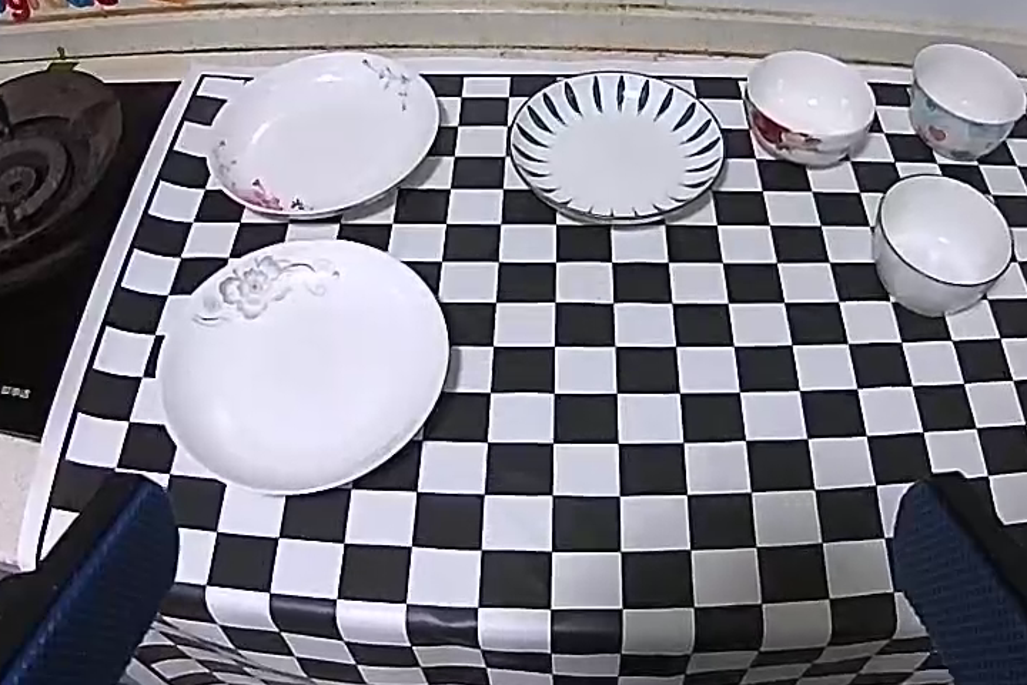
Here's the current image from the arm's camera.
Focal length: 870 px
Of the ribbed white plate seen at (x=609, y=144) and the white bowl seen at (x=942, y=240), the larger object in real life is the ribbed white plate.
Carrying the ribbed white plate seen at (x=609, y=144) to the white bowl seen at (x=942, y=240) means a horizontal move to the right in the frame.
